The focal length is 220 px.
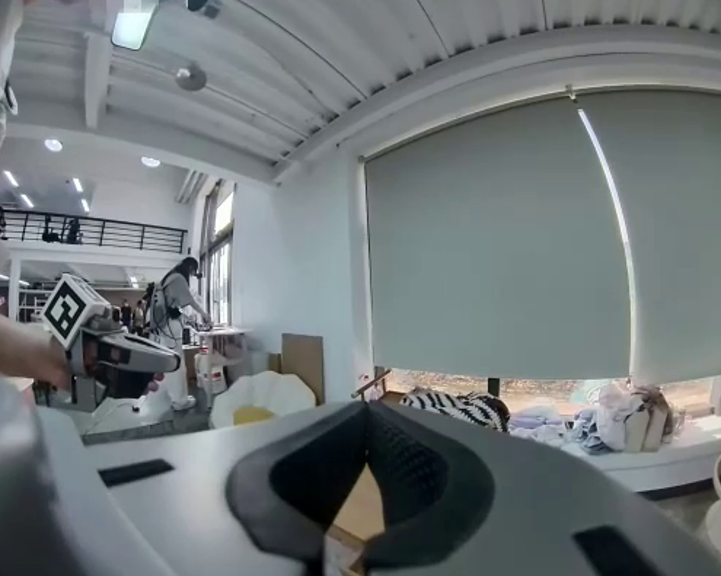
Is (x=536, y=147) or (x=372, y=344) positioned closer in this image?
(x=536, y=147)

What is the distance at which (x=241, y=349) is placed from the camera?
2239 mm

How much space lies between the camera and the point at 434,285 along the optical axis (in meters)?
1.429

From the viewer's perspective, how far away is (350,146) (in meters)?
1.725

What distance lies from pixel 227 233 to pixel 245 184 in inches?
91.78

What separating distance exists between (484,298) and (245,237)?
296.8 centimetres

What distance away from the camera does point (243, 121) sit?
5.264 ft

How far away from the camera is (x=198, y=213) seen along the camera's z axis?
18.897ft

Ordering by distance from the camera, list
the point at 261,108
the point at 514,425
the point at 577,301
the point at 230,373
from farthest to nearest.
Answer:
the point at 230,373 > the point at 261,108 > the point at 514,425 > the point at 577,301

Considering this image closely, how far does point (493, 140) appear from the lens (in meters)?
1.174

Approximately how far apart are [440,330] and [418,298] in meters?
0.268

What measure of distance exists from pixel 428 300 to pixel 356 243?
27.82 inches

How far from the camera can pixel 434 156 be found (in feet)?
4.722

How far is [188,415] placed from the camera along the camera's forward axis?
157.2cm

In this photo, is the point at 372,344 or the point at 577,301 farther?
the point at 372,344

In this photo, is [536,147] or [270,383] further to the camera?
[270,383]

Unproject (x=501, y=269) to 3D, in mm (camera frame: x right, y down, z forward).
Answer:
(837, -114, 1164)

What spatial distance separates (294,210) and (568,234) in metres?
2.237

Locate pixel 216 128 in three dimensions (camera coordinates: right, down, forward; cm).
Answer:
(-136.7, -150.2, 162.7)

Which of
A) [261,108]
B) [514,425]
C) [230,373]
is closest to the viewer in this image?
[514,425]

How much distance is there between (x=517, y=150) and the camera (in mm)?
1077

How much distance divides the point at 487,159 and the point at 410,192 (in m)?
0.594

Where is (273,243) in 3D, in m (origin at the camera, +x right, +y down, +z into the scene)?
(-0.973, -0.496, 2.360)
